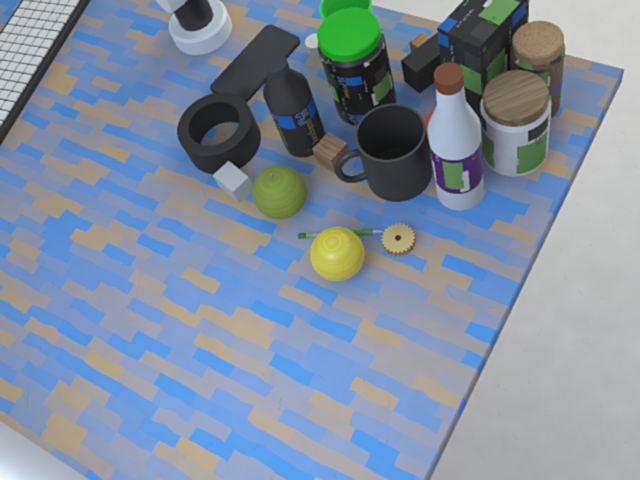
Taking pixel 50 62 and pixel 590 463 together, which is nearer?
pixel 50 62

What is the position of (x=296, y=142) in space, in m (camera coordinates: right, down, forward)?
(-0.032, -0.133, 1.029)

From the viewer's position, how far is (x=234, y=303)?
974 millimetres

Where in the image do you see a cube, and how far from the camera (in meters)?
[330,151], 1.013 meters

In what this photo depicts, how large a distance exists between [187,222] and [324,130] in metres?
0.232

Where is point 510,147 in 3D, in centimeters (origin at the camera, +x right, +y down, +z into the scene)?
(23.1, -11.2, 91.4)

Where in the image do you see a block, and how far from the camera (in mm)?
(233, 182), 1026 mm

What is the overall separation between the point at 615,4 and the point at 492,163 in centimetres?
140.8

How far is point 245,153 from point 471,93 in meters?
0.321

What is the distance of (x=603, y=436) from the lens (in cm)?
157.6

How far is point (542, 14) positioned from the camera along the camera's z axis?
2145 mm

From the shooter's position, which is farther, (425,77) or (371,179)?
(425,77)

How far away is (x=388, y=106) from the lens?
953 millimetres

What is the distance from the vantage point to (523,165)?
94.6cm

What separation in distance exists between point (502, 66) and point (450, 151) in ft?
0.583

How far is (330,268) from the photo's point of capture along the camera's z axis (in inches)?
35.79

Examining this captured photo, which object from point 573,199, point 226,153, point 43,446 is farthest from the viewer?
point 573,199

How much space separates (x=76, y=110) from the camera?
1.202 metres

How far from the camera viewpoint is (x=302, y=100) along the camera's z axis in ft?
3.169
